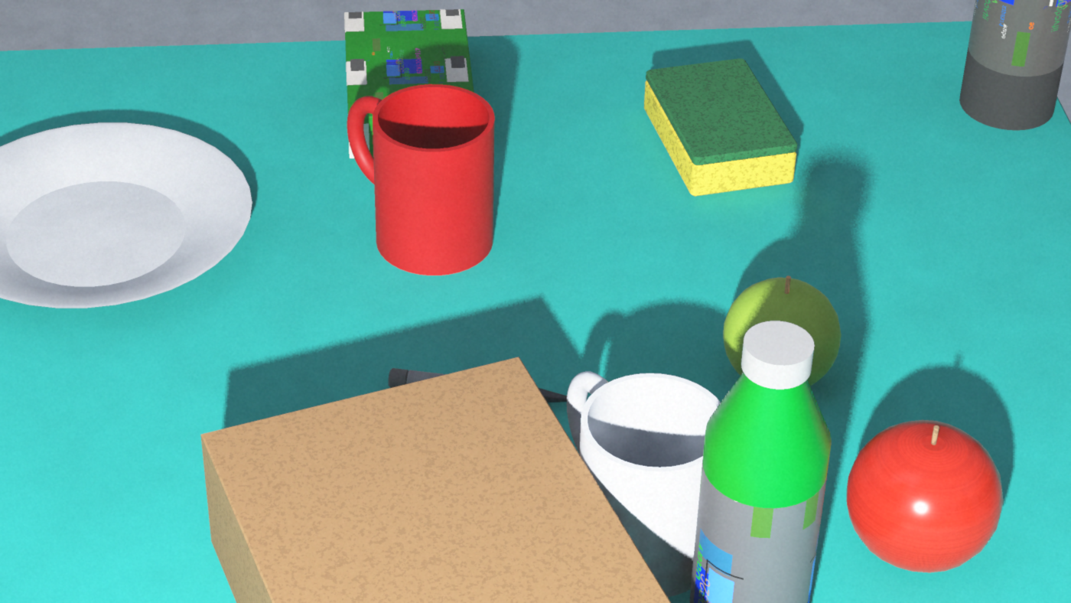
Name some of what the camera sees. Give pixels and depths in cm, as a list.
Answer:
- bottle (763,477): 94.8 cm
- sponge (719,127): 132.7 cm

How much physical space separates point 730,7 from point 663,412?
2022mm

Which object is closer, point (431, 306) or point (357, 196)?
point (431, 306)

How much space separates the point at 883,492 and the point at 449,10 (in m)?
0.523

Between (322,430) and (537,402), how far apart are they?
0.342ft

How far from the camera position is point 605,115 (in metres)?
1.387

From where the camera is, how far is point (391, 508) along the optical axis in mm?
1000

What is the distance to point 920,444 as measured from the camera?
104.6cm

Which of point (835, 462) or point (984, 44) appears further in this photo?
point (984, 44)

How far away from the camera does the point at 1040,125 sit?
138.7 centimetres

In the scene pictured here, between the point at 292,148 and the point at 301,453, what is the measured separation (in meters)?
0.365

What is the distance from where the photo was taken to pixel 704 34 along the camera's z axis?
4.808 feet

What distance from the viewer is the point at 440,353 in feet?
3.936

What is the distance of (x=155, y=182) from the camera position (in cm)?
131.0

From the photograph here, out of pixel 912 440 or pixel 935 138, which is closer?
pixel 912 440

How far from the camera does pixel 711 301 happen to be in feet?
4.071

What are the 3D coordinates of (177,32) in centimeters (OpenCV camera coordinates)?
(-47.9, -36.1, 294.9)

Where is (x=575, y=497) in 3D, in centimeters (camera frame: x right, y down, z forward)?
(1.8, 9.0, 100.8)
